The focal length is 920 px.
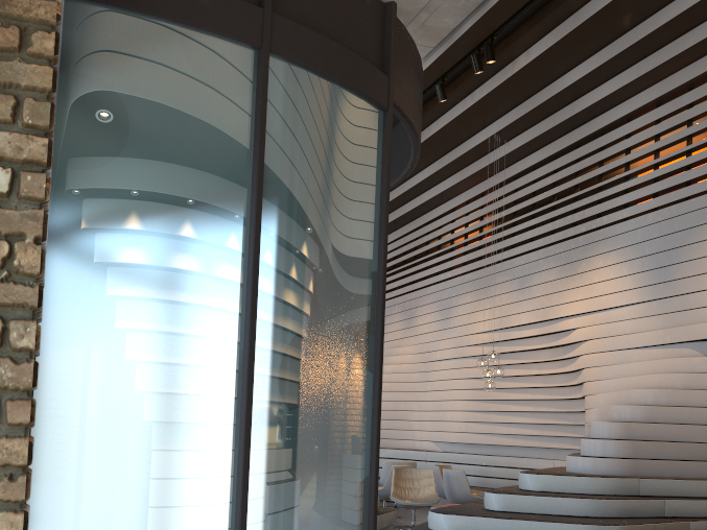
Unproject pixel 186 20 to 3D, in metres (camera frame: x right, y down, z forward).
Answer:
(-0.46, -0.67, 2.66)

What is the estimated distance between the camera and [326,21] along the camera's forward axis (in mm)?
3040

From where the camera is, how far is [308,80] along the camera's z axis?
2.94 meters

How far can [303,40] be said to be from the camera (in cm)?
291

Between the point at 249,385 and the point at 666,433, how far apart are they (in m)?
7.32

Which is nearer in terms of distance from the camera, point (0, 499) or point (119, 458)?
point (0, 499)

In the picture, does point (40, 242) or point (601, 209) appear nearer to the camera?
point (40, 242)

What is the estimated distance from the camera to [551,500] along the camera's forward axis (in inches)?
318

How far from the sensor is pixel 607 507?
7986 millimetres

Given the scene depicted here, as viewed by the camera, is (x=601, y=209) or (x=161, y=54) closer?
(x=161, y=54)

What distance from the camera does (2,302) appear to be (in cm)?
209

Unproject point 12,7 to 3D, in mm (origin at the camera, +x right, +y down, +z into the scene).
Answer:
(-777, -581, 2197)

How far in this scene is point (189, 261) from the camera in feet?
8.50

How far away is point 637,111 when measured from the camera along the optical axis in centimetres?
1131

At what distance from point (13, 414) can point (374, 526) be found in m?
1.39

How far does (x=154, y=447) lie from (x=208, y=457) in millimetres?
163

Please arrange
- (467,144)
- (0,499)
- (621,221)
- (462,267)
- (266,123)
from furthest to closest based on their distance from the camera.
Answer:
(462,267)
(467,144)
(621,221)
(266,123)
(0,499)

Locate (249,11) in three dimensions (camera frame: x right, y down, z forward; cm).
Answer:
(-30, -73, 278)

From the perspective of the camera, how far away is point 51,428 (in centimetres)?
236

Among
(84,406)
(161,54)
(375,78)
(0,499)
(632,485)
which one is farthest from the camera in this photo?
(632,485)

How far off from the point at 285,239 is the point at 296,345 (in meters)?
0.32

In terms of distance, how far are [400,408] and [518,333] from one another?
412 centimetres

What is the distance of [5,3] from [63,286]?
0.69 m
